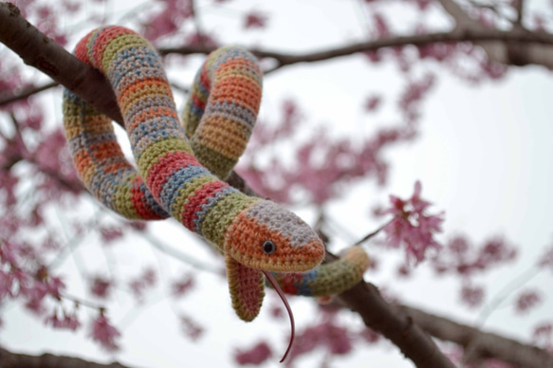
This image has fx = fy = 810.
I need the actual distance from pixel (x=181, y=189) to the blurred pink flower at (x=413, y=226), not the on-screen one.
roughly 22.6 cm
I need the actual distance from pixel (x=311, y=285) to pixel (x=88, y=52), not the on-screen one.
roughly 19.0 cm
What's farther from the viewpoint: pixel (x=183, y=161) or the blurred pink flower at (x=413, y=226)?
the blurred pink flower at (x=413, y=226)
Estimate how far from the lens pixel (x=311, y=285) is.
roughly 49.4 cm
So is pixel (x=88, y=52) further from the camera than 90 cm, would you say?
no
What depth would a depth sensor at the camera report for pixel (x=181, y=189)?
roughly 36.7 cm
